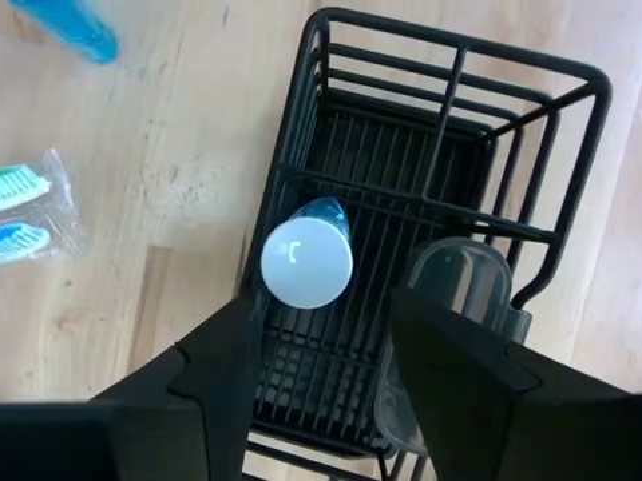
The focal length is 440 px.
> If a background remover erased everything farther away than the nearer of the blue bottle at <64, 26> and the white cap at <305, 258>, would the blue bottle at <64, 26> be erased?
Yes.
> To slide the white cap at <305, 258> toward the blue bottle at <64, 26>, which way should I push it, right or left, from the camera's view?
Left.
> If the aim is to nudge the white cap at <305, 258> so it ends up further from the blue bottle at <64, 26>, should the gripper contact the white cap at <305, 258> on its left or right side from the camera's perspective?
Left.
